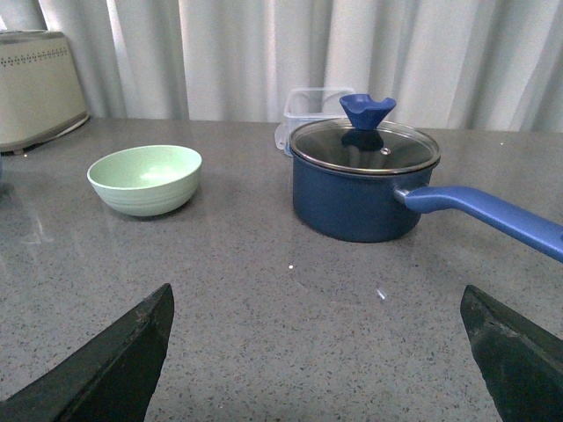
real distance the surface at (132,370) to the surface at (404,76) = 770 mm
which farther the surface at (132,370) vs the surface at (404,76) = the surface at (404,76)
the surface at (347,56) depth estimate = 690 mm
